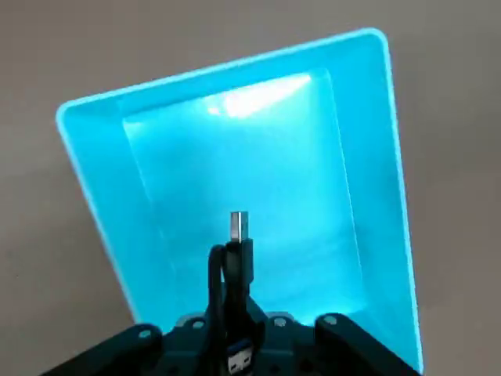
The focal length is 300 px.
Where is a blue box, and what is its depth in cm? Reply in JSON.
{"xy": [284, 135], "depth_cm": 32.1}
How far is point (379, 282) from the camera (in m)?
0.32
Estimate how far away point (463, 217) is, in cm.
36.1
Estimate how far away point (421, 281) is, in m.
0.38
